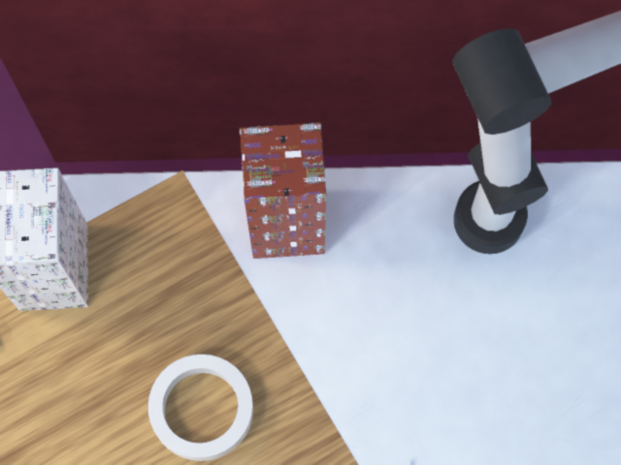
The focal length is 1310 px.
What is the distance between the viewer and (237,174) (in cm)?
141.0

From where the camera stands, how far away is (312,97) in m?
1.845

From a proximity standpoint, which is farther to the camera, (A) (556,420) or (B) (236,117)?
(B) (236,117)

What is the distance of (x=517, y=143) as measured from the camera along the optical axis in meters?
1.105

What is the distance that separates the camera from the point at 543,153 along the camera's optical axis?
6.766ft

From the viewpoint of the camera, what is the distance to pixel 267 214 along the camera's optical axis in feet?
4.086

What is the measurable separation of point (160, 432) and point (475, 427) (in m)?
0.318

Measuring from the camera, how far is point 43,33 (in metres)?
1.637

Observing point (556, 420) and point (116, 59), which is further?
point (116, 59)

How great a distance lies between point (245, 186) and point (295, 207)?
0.187 feet

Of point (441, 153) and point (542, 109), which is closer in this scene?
point (542, 109)

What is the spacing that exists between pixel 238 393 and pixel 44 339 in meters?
0.214

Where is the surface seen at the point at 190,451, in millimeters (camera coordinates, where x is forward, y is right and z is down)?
(1293, -119, 218)

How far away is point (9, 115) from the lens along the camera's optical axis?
2085 millimetres

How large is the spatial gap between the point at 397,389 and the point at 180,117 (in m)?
0.711

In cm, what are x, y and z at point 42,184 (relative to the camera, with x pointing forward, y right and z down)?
(122.4, -25.1, -4.5)

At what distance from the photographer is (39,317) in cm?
136.1
